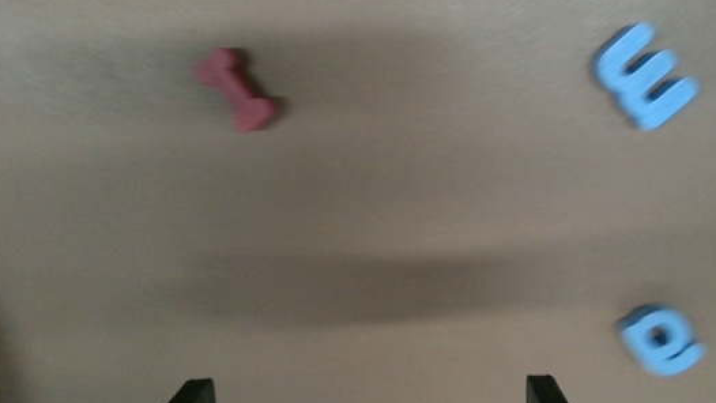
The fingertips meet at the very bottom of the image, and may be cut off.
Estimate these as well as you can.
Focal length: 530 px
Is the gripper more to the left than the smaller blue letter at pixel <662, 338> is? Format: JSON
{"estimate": true}
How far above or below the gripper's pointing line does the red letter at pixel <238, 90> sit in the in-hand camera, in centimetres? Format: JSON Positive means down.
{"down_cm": -9.4}
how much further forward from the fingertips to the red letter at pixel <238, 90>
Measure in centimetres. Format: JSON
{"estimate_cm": 5.1}
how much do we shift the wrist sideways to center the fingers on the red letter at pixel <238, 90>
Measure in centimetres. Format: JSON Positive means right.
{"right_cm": -5.4}
